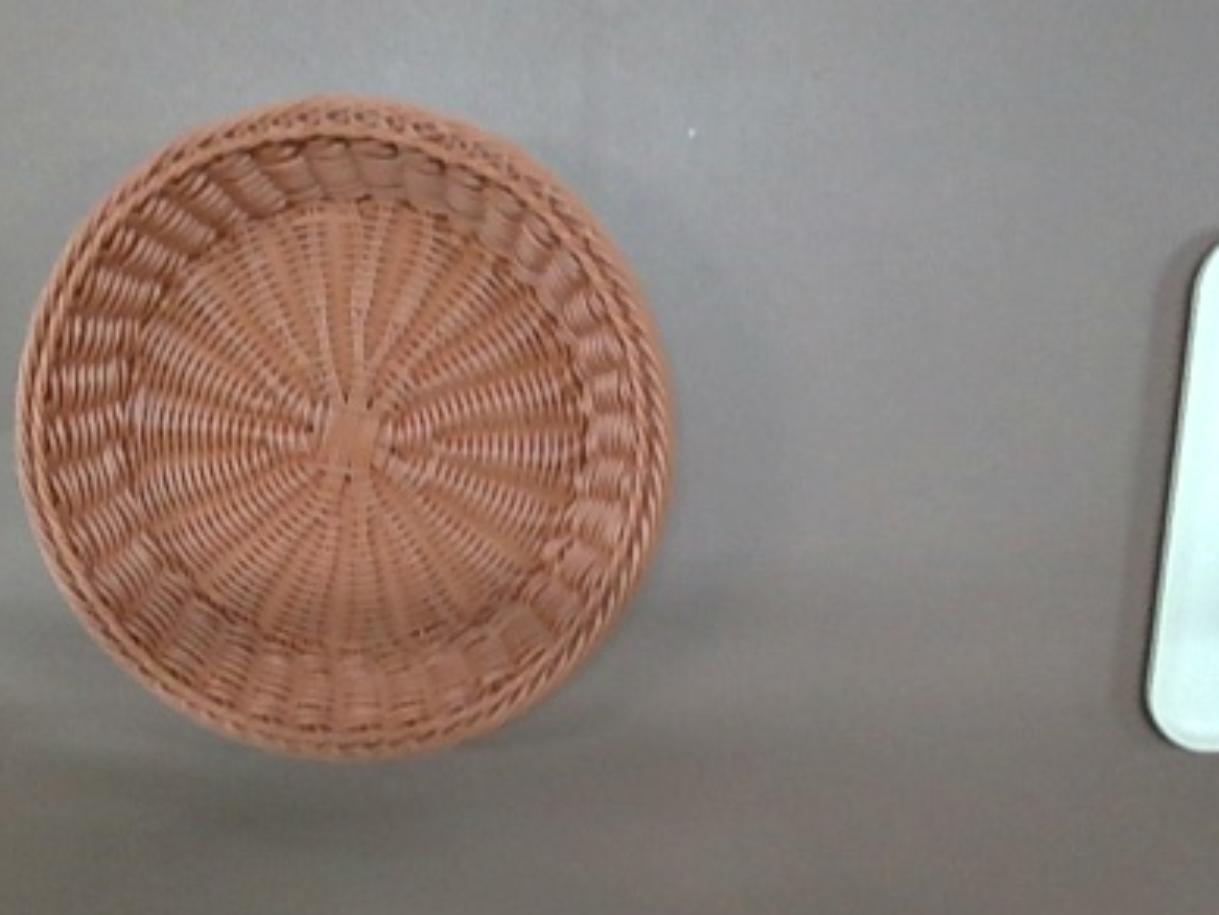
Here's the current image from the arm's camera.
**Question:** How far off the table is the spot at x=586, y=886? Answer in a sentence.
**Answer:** Its height is 0.0cm.

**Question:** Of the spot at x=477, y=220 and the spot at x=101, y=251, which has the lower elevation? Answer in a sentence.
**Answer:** It's the spot at x=477, y=220.

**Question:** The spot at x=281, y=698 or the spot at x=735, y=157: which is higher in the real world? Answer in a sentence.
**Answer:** It's the spot at x=281, y=698.

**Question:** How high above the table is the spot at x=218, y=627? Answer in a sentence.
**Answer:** It's 1.9cm up.

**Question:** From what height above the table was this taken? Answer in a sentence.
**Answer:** It's 59.8cm up.

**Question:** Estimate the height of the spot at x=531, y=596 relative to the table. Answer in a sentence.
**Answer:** Its height is 2.2cm.

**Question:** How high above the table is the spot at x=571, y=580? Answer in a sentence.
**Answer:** It's 3.4cm up.

